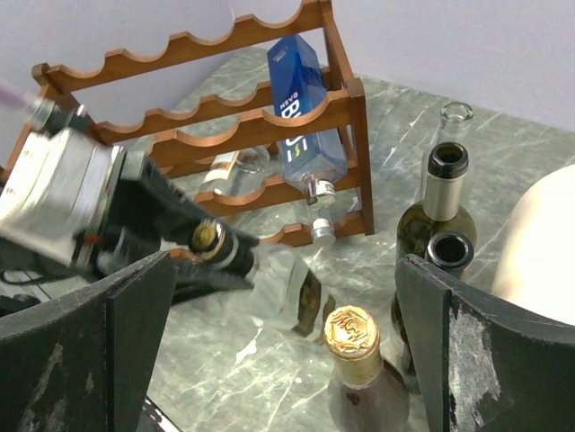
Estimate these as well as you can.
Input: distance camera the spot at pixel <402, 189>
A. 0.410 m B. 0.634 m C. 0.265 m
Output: B.
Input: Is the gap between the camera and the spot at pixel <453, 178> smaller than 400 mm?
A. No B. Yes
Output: B.
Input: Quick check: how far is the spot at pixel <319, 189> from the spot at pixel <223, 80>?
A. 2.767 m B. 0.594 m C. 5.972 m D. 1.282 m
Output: B.
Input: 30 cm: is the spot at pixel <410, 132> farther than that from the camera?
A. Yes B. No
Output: A.
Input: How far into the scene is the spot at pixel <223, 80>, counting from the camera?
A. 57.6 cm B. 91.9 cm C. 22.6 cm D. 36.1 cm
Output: B.
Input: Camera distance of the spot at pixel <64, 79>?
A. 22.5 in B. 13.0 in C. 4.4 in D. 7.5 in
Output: A.
